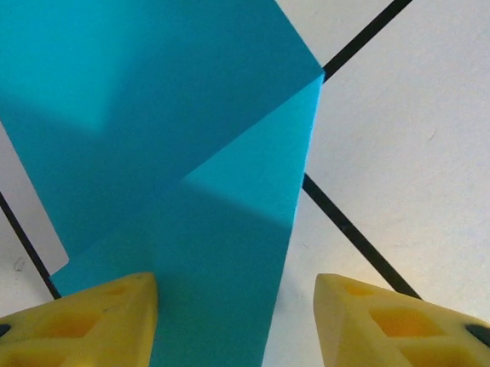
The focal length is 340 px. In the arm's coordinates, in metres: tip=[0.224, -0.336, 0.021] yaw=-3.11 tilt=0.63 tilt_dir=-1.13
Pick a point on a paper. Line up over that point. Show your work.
Paper: pixel (164, 88)
Going straight down, the gripper lands at: (235, 288)
Error right in the picture ~ -0.021 m
Error up in the picture ~ 0.058 m
Picture right, in the arm's axes = (cos(yaw), sin(yaw)) = (cos(-3.11), sin(-3.11)) = (-1.000, -0.032)
Picture up, in the arm's axes = (-sin(yaw), cos(yaw)) = (0.032, -1.000)
Move = error right * picture right + error up * picture up = -0.021 * (-1.000, -0.032) + 0.058 * (0.032, -1.000) = (0.023, -0.057) m
New position = tip + move = (0.224, -0.336) + (0.023, -0.057) = (0.247, -0.393) m
Distance to move = sqrt(0.023**2 + (-0.057)**2) = 0.061 m
Already lined up (within 0.02 m)? 0.061 >= 0.02, so no
